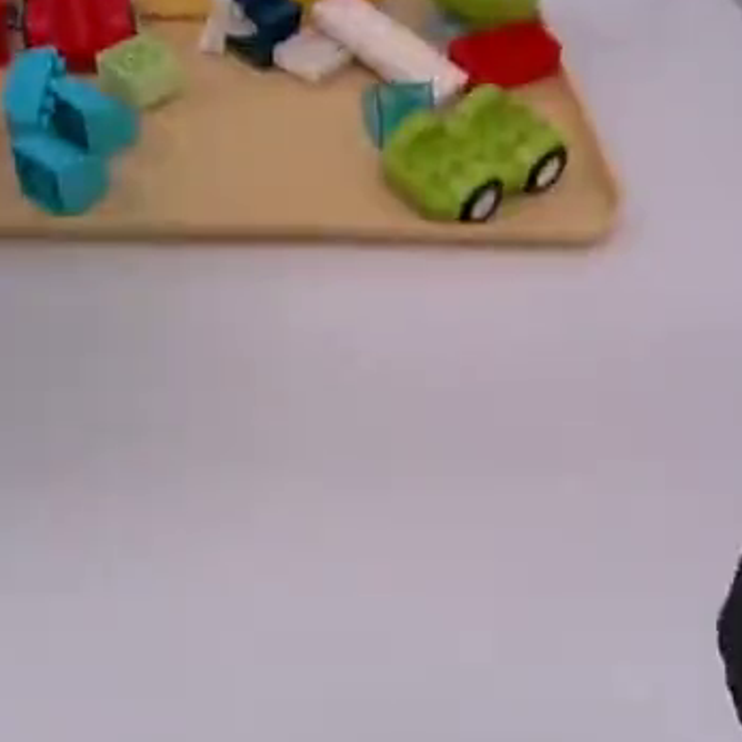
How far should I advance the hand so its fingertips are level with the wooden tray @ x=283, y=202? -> around 33.2 cm
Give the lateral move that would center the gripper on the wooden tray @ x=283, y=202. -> 2.3 cm to the left
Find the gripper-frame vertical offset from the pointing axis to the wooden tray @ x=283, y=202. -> 6.8 cm down
